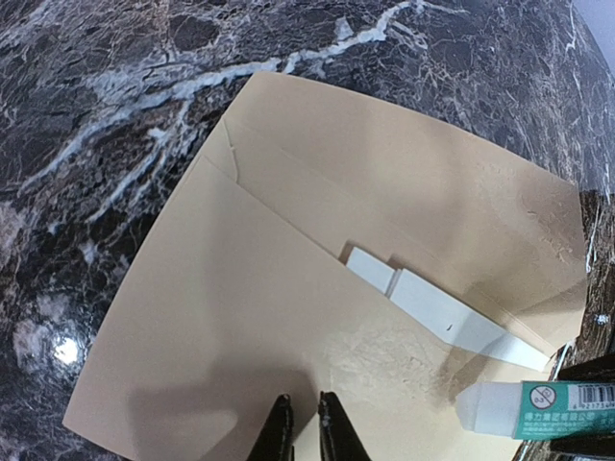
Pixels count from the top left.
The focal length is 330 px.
Prompt: how far ahead along the gripper direction is the envelope
Response: 1.2cm.

Prompt: Give me the side offset to the teal-and-white glue stick, measured from the fingertips.
Response: 7.5cm right.

Prompt: Sighting down the gripper, is the envelope within 2cm of that line? Return a boolean.
Response: False

